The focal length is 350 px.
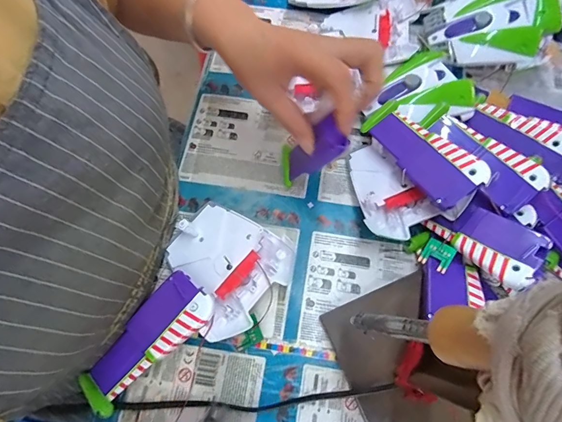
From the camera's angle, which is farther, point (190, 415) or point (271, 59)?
point (190, 415)

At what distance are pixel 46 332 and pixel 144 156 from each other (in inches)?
4.68

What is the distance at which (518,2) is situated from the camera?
0.368 m

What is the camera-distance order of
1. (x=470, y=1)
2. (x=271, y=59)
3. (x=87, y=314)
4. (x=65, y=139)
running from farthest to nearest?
(x=470, y=1) > (x=271, y=59) > (x=87, y=314) > (x=65, y=139)

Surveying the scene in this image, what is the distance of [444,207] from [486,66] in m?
0.207

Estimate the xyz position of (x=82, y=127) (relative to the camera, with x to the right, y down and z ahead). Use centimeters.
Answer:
(-10.9, -4.6, 20.1)

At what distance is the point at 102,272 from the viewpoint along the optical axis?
23.0 cm

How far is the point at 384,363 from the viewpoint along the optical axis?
0.286 metres

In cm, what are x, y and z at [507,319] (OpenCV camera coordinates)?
(6.2, 3.0, 9.3)

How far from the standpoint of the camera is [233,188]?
0.361 m

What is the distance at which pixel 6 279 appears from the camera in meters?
0.186

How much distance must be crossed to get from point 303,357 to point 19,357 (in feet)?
0.653

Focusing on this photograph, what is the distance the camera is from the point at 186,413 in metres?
0.293

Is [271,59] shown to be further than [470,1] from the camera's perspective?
No

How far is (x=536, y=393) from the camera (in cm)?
7.7

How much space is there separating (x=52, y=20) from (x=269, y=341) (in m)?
0.269

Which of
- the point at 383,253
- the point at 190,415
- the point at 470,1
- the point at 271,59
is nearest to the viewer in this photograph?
the point at 271,59

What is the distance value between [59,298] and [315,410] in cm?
20.9

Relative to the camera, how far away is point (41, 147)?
18.6 centimetres

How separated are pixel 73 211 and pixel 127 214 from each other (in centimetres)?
3.7

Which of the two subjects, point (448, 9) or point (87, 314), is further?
point (448, 9)

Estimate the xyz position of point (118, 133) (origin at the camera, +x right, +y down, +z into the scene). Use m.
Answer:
(-0.100, -0.048, 0.224)

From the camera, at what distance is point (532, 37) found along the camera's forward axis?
359mm
